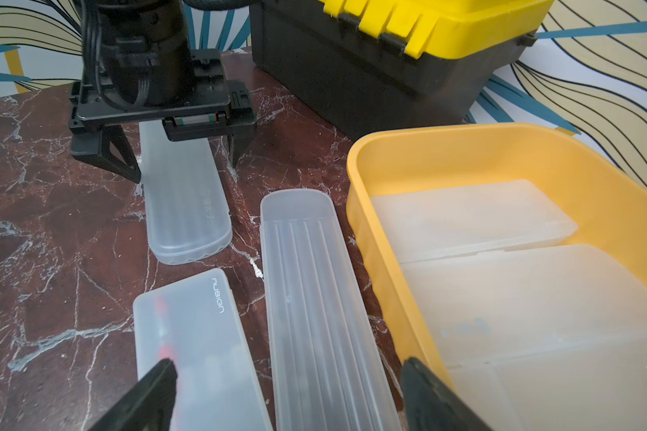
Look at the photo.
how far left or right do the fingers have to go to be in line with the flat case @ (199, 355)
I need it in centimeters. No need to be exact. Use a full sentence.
To be in line with the flat case @ (199, 355), the fingertips should slide 6cm to the left.

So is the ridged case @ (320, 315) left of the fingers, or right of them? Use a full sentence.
For alignment with the ridged case @ (320, 315), the direction of travel is right.

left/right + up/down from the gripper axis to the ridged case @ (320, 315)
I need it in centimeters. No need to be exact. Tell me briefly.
You'd move 2cm to the right and 6cm down.

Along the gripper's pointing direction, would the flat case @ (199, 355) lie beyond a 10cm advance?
No.

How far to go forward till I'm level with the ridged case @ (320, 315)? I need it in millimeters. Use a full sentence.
For the fingertips to be even with the ridged case @ (320, 315), the arm must advance 88mm.

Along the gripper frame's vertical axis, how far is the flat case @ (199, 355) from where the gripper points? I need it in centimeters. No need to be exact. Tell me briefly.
Go 7cm down.

